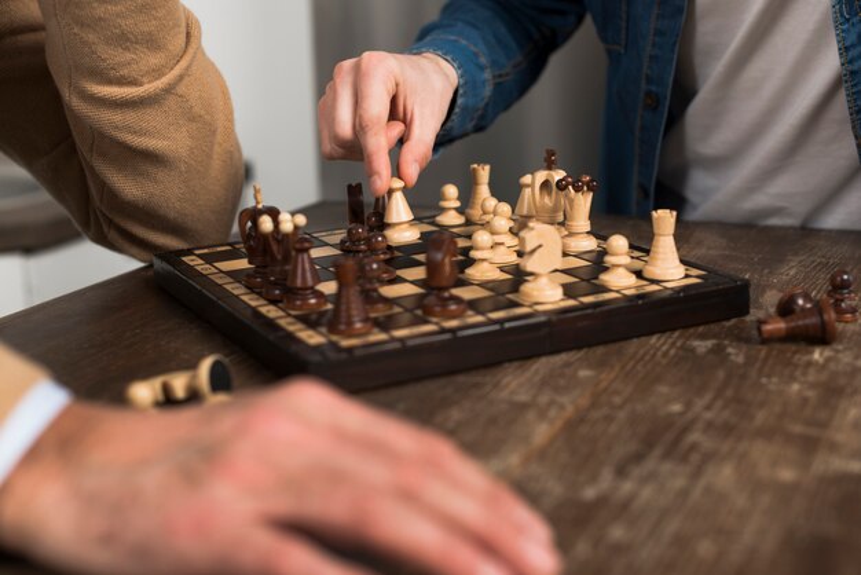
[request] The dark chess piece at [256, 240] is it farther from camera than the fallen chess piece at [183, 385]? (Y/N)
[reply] Y
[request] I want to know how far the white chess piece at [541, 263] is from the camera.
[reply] Approximately 95.2 cm.
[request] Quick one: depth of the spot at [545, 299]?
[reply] The depth is 94.3 cm.
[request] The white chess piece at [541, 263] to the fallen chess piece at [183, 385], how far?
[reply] Roughly 24.8 cm.
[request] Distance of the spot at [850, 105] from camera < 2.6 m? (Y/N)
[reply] Y
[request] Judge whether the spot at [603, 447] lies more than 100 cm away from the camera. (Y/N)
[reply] N
